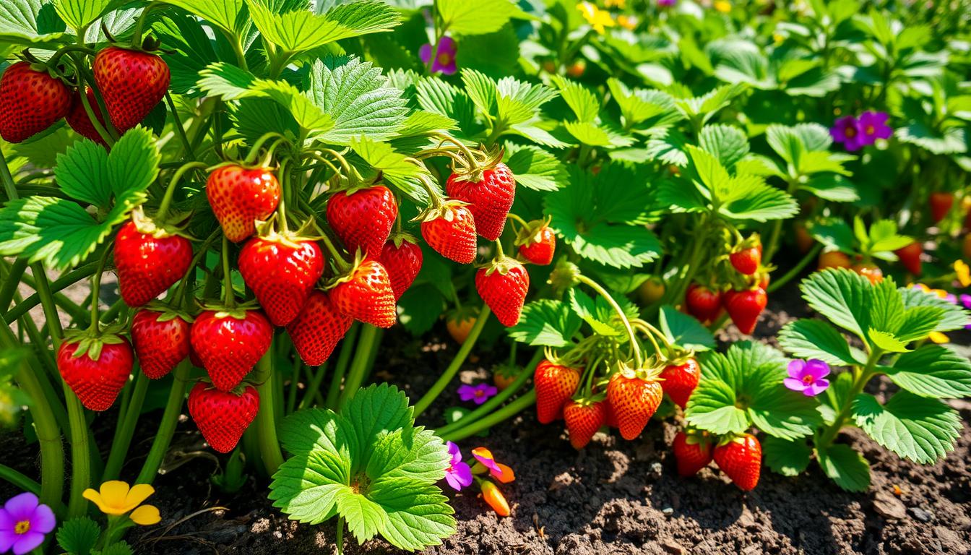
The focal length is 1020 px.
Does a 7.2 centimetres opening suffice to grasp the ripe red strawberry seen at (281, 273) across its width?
yes
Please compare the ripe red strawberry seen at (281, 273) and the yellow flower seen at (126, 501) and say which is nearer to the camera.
the ripe red strawberry
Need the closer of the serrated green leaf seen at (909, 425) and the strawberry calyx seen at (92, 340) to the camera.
the strawberry calyx
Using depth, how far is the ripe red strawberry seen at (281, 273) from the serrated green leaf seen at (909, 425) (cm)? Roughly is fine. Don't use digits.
thirty-eight centimetres
